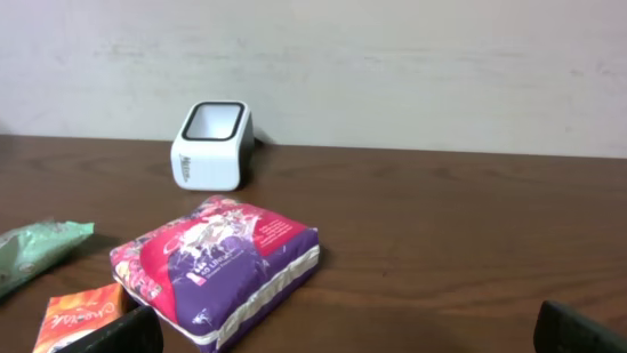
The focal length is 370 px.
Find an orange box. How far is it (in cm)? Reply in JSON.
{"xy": [80, 312], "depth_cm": 27.1}
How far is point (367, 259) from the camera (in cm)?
37.0
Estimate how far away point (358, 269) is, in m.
0.36
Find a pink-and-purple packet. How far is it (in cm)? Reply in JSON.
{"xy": [212, 269], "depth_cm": 26.9}
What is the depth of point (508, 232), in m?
0.41
